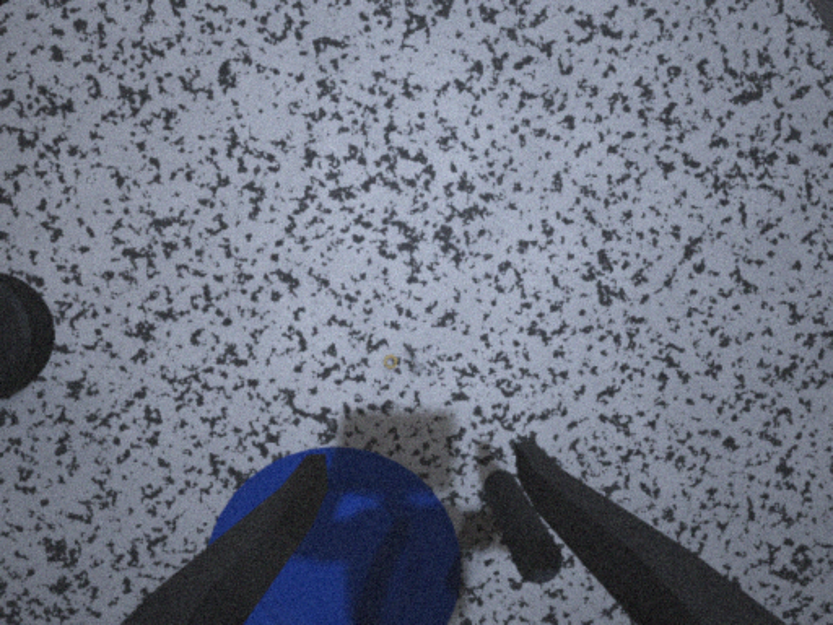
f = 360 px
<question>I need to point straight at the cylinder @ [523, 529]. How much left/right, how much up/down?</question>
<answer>6.0 cm to the right and 6.0 cm down</answer>
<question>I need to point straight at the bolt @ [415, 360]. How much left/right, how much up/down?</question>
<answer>0.1 cm to the left and 2.6 cm up</answer>
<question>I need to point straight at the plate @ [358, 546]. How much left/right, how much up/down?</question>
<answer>4.5 cm to the left and 11.5 cm down</answer>
